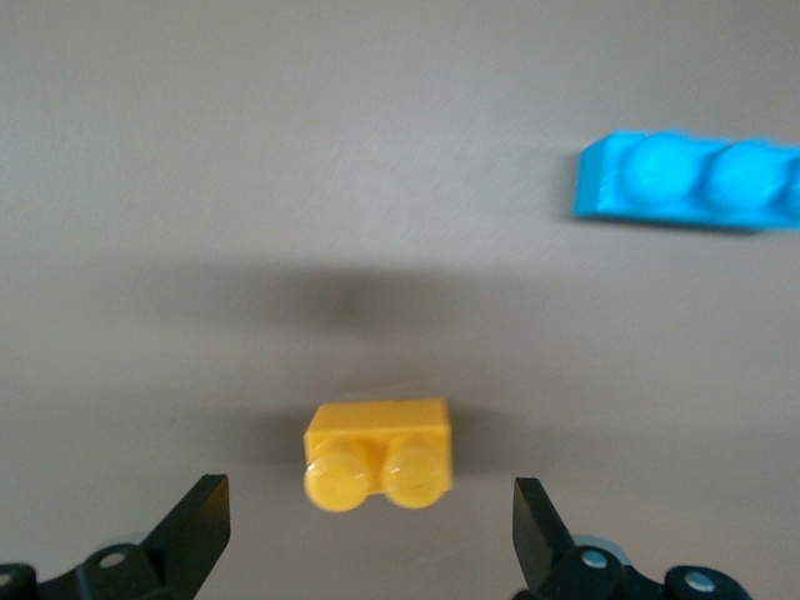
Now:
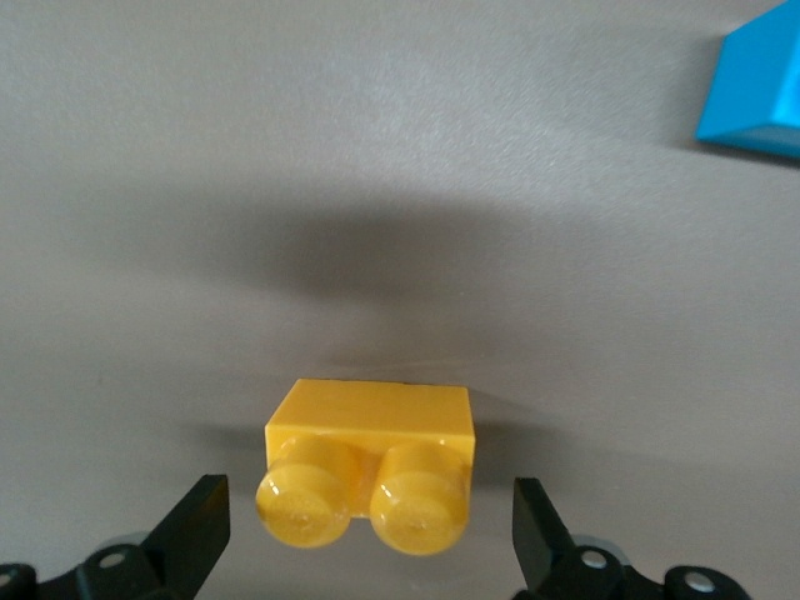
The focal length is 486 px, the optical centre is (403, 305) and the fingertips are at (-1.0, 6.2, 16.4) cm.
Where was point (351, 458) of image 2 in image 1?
[366, 448]
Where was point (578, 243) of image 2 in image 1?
[507, 289]
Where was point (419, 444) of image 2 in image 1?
[411, 434]
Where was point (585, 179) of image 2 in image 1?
[505, 247]
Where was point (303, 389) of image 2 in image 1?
[327, 409]
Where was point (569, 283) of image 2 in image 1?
[504, 317]
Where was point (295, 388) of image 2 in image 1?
[320, 409]
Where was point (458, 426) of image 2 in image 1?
[438, 421]
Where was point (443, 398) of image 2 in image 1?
[427, 407]
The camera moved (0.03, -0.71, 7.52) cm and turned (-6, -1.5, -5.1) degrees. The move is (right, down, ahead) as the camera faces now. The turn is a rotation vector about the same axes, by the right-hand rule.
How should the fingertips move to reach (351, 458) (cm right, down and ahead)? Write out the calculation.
In image 1: (366, 448)
Lens distortion: small
Corrected for the turn = (366, 448) rotated by (6, 1.5, 5.1) degrees = (370, 391)
Shift in y = 391 - 458 = -67 px
Pixels from centre = 391 - 305 = 86 px
Depth = (focal length * move down - pixels from centre * move ahead) / shift = (486 * (-0.71) - 86 * 7.52) / (-67) = (-345.06 - 646.72) / (-67) = -991.78 / (-67) = 14.8 cm
Right of the camera = (x - centre x) * depth / focal length = (351 - 403) * 14.8 / 486 = -1.6 cm
Down from the camera = (y - centre y) * depth / focal length = (458 - 305) * 14.8 / 486 = 4.7 cm
Offset = (right, down, depth) - fingertips = (-1.6, 4.7, 14.8) - (-1.0, 6.2, 16.4) = (-0.6, -1.5, -1.6) cm
Between the fingers? maybe
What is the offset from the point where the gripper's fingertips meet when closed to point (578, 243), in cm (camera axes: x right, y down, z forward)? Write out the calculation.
In image 1: (507, 289)
Lens distortion: small
Corrected for the turn = (507, 289) rotated by (6, 1.5, 5.1) degrees = (525, 248)
Shift in x = 525 - 578 = -53 px
Pixels from centre = 525 - 403 = 122 px
Depth = (focal length * move right - pixels from centre * move ahead) / shift = (486 * 0.03 - 122 * 7.52) / (-53) = (14.58 - 917.44) / (-53) = -902.86 / (-53) = 17.0 cm
Right of the camera = (x - centre x) * depth / focal length = (578 - 403) * 17.0 / 486 = 6.1 cm
Down from the camera = (y - centre y) * depth / focal length = (243 - 305) * 17.0 / 486 = -2.2 cm
Offset = (right, down, depth) - fingertips = (6.1, -2.2, 17.0) - (-1.0, 6.2, 16.4) = (7.1, -8.4, 0.6) cm
Between the fingers? no
